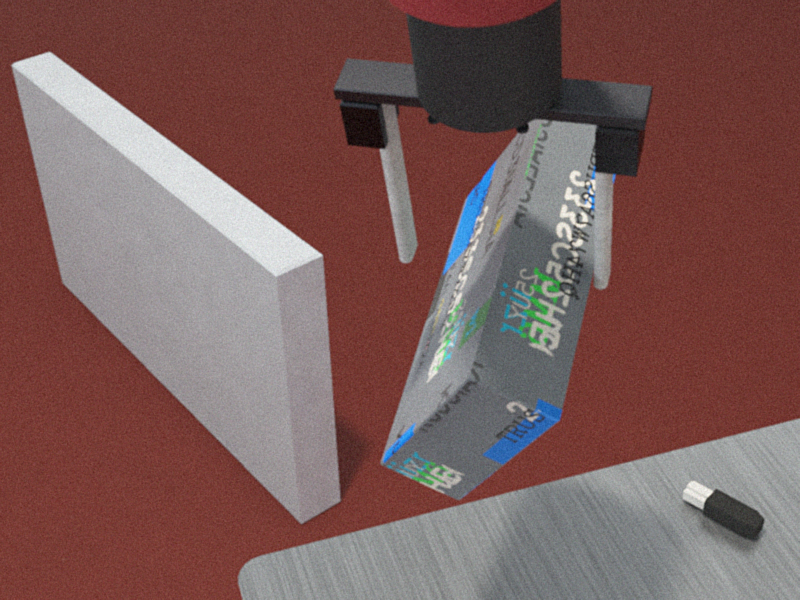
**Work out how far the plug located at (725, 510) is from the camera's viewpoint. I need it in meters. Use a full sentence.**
As far as I can tell, the plug located at (725, 510) is 0.73 m from the camera.

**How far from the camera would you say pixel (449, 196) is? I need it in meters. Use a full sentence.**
The camera's distance to pixel (449, 196) comes out to 2.38 m.

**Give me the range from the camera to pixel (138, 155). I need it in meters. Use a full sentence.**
The estimated depth of pixel (138, 155) from the camera is 1.65 m.

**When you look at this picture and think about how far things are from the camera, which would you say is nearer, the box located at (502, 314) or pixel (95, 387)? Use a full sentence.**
In the depth comparison of the box located at (502, 314) and pixel (95, 387), the closer one is the box located at (502, 314).

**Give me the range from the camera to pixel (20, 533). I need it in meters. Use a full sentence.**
From the lens, pixel (20, 533) is about 1.68 m away.

